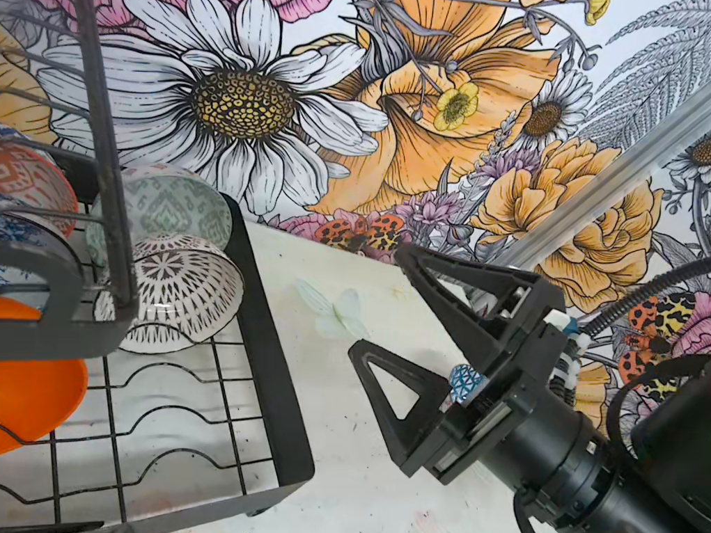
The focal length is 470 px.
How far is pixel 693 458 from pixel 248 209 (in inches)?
20.91

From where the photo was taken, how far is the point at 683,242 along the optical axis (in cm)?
68.0

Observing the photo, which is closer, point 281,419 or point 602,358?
point 281,419

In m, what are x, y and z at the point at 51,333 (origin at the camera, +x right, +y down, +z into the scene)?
(-0.082, 0.017, 0.131)

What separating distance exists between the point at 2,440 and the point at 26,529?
0.06 metres

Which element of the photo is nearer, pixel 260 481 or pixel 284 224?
pixel 260 481

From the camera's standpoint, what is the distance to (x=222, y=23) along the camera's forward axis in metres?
0.44

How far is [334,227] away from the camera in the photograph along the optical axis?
2.265 feet

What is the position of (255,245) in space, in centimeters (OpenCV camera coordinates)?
(-12.1, -2.3, 58.8)

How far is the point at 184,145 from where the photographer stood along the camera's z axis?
526mm

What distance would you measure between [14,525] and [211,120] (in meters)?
0.37

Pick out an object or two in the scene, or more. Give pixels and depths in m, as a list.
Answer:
- dish rack [271, 348]: 0.424 m

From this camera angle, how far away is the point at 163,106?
0.49 metres

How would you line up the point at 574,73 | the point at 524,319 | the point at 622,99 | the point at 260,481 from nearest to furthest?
the point at 524,319 → the point at 260,481 → the point at 574,73 → the point at 622,99

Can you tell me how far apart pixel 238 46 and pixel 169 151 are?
0.14 m

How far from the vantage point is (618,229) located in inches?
29.80

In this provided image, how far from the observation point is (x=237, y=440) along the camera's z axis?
396mm

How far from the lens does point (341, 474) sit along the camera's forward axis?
1.528ft
